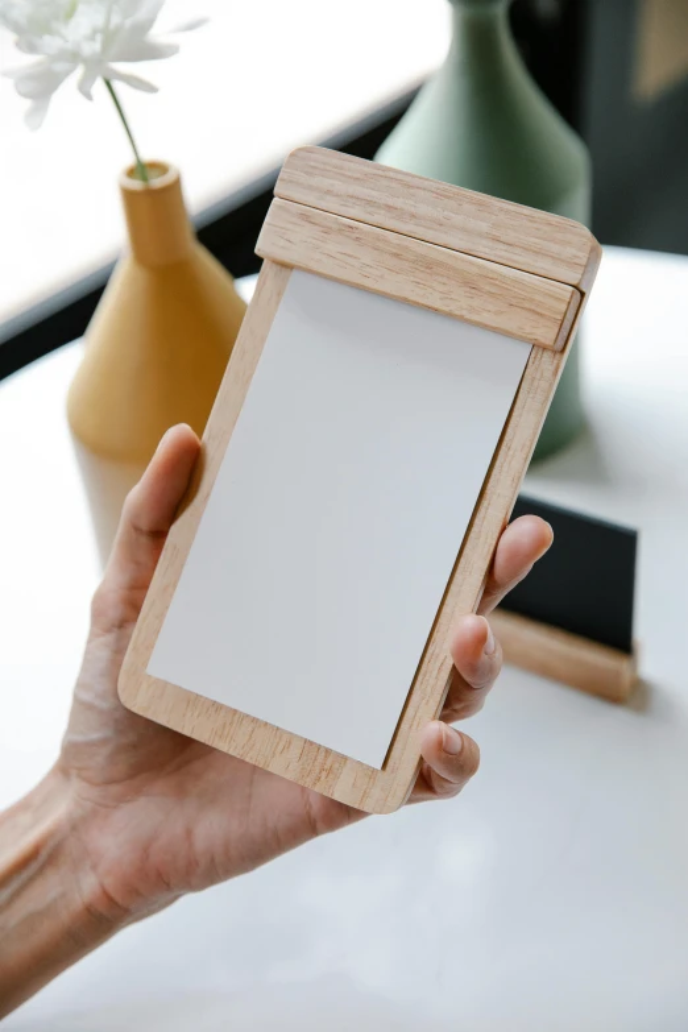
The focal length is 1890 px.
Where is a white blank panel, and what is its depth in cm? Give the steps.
Pixel: (338, 513)
Opposite edges: (262, 718), (413, 307)
Apparent size = √((413 - 262)² + (718 - 307)²) = 438 px
Actual size ≈ 14.3 cm
Distance = focal length × actual size / apparent size = 1890 × 14.3 / 438 = 61.7 cm
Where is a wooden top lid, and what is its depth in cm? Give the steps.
Pixel: (440, 215)
Opposite edges: (282, 168), (599, 262)
Apparent size = √((599 - 282)² + (262 - 168)²) = 331 px
Actual size ≈ 10.6 cm
Distance = focal length × actual size / apparent size = 1890 × 10.6 / 331 = 60.5 cm
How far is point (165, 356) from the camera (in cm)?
72.0
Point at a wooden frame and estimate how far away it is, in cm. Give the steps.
Pixel: (426, 274)
Opposite edges: (273, 770), (452, 190)
Apparent size = √((452 - 273)² + (770 - 190)²) = 607 px
Actual size ≈ 19.6 cm
Distance = focal length × actual size / apparent size = 1890 × 19.6 / 607 = 61.0 cm
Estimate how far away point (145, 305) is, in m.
0.718
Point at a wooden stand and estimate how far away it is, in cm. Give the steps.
Pixel: (566, 657)
Opposite edges: (490, 622), (633, 684)
Apparent size = √((633 - 490)² + (684 - 622)²) = 156 px
Actual size ≈ 6.1 cm
Distance = focal length × actual size / apparent size = 1890 × 6.1 / 156 = 73.9 cm
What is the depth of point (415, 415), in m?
0.609
